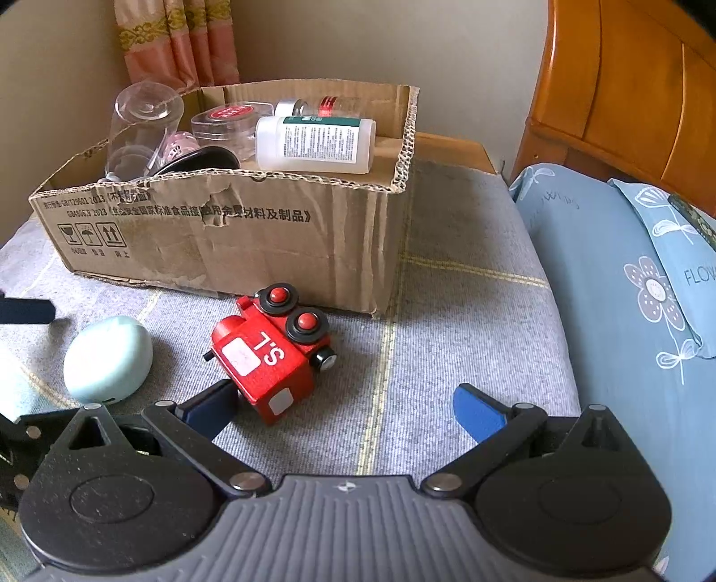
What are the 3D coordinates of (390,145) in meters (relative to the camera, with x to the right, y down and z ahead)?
(0.044, -0.159, 0.301)

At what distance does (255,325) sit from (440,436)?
0.09m

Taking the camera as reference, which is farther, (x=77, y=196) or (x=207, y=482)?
(x=77, y=196)

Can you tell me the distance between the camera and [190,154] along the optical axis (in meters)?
0.20

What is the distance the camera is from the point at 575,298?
0.34 metres

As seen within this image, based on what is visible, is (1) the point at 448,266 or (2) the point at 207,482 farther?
(1) the point at 448,266

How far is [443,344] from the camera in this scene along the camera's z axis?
16.9cm

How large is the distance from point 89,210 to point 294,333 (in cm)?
14.3

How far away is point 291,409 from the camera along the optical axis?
5.70 inches

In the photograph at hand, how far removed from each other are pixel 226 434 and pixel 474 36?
88.3cm

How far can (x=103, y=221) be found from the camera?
148mm

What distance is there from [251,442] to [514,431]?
0.352 ft

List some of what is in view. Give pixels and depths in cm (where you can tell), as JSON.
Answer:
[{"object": "red toy train", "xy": [271, 354], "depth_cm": 12.2}, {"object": "grey blanket", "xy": [452, 323], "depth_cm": 17.7}, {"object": "wooden headboard", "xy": [627, 80]}, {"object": "white bottle", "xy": [313, 143], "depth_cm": 20.6}, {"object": "open cardboard box", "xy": [251, 232], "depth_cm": 14.1}]

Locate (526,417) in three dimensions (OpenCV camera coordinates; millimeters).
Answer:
(50, 31, 80)

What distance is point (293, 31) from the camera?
0.63 m

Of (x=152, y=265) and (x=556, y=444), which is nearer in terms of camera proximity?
(x=556, y=444)

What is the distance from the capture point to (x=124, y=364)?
0.437ft

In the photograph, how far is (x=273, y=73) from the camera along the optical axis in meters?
0.74
